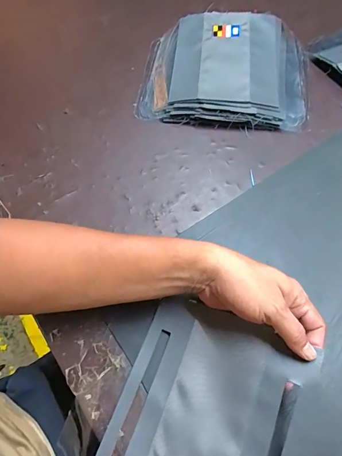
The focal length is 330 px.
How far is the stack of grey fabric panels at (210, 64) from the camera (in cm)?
55.9
